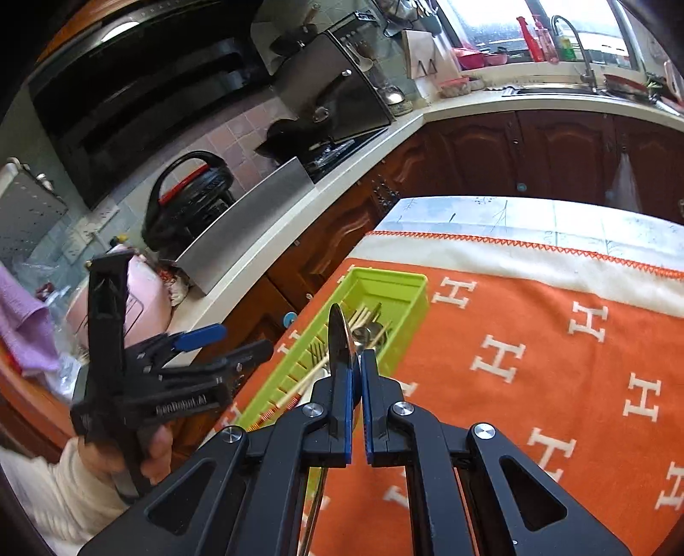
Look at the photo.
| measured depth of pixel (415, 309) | 27.9 centimeters. |
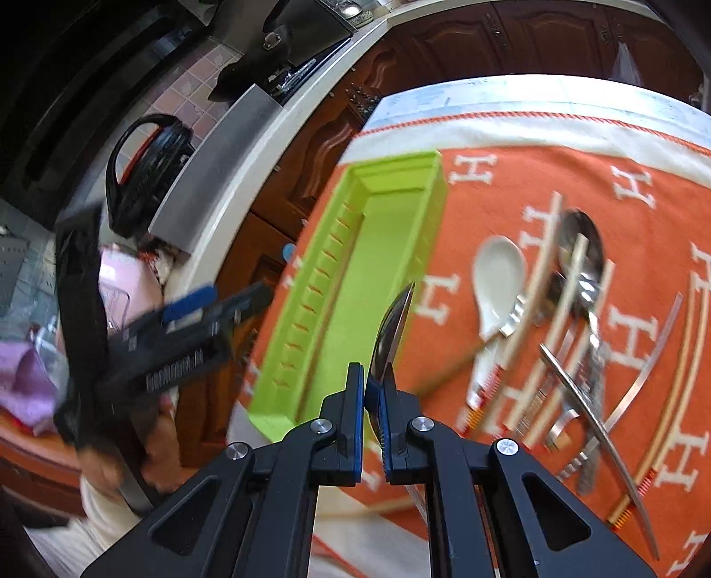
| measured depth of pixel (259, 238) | 43.6 centimeters. |
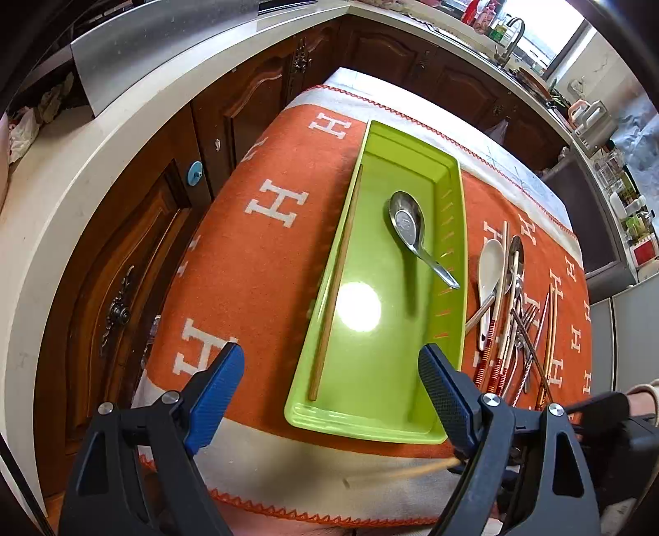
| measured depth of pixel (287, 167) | 24.6 centimeters. |
